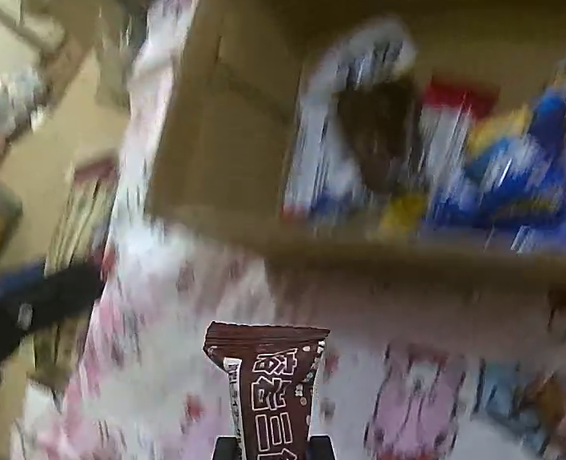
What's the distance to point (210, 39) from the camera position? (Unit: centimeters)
~25.8 cm.
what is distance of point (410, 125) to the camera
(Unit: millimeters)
~255 mm.
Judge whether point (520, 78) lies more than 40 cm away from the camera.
No.
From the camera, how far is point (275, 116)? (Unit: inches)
~12.1 in.
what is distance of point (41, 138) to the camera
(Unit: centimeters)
~187.6 cm.
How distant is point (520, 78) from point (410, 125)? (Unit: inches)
~2.8 in.
